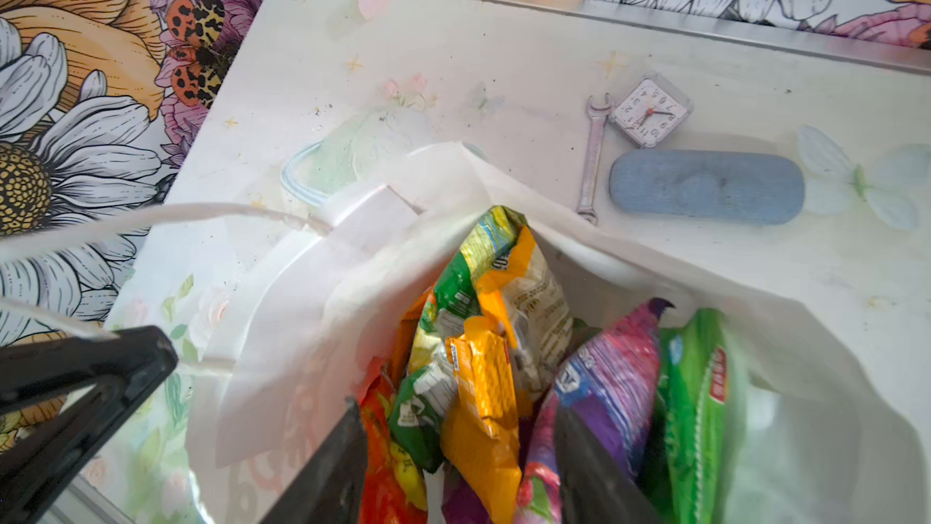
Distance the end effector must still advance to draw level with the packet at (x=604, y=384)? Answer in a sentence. Only counting the approach direction, the packet at (x=604, y=384) is forward of the fingertip plane by 4 centimeters.
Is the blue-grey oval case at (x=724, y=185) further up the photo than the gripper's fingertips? Yes.
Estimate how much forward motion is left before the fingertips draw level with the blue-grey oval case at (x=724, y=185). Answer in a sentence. Looking down the gripper's axis, the fingertips are behind the blue-grey oval case at (x=724, y=185) by 24 centimeters.
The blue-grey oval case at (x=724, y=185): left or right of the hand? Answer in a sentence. In the photo, the blue-grey oval case at (x=724, y=185) is found to the right of the gripper.
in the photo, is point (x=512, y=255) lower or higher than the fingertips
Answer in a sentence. In the photo, point (x=512, y=255) appears higher than the fingertips.
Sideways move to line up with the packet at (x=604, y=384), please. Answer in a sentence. Laterally, the packet at (x=604, y=384) lies away from the gripper tips by 6 centimeters to the right.
